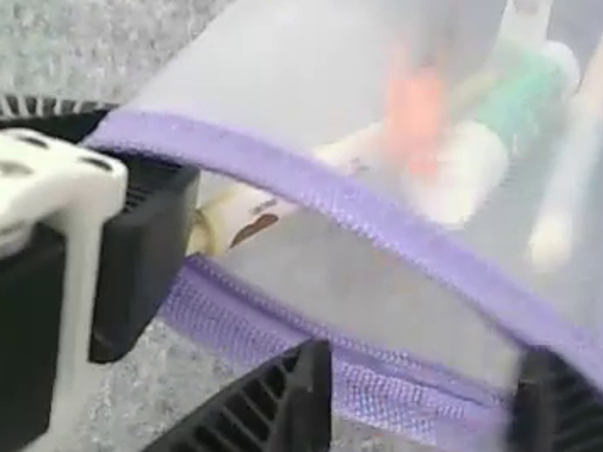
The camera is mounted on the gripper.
Which object has the greater depth, the surface at (72, 29) or the surface at (405, 451)?
1) the surface at (405, 451) 2) the surface at (72, 29)
2
Work out how far the surface at (315, 422) is from the camera's viewpoint.
1) 47.2 inches 2) 22.1 inches 3) 10.4 inches 4) 4.9 inches
4
What's the camera's distance to the surface at (541, 406)?
1) 2.8 inches 2) 4.5 inches 3) 7.1 inches 4) 1.8 inches
2
is the surface at (585, 60) nearer to camera compared to the surface at (41, 55)
1) No 2) Yes
2
how far away is the surface at (112, 79) from the camera in this shot
1) 25.6 inches 2) 12.9 inches
2
Distance, the surface at (405, 451) to the surface at (112, 79)?
1) 5.0 inches 2) 7.5 inches
2
